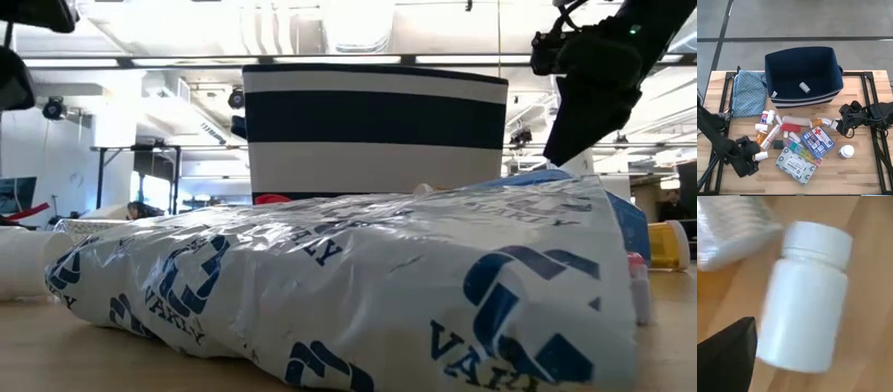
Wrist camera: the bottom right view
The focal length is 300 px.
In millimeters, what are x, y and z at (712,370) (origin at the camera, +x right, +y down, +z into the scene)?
(-19, 18, 72)

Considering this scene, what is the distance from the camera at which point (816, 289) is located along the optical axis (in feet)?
0.480

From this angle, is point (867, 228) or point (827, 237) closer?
point (827, 237)

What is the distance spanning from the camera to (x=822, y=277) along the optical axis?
0.147 meters

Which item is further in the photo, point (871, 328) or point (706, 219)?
point (871, 328)

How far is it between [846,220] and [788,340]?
0.272 ft

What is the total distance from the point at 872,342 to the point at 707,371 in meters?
0.132

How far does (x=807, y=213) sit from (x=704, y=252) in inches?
2.76

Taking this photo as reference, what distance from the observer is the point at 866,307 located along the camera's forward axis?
0.600 ft

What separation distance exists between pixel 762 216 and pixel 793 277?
0.110 feet

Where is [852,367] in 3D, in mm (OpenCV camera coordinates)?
(35, 44, 183)

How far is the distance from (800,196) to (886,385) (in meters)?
0.127

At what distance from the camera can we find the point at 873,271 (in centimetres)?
18.3

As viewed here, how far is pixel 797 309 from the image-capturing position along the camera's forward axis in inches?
5.76

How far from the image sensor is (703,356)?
0.076m

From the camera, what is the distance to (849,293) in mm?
182

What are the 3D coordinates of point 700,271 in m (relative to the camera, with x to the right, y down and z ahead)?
(-0.054, -0.013, 0.178)

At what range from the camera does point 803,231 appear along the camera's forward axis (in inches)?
5.75

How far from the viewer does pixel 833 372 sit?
0.183 metres
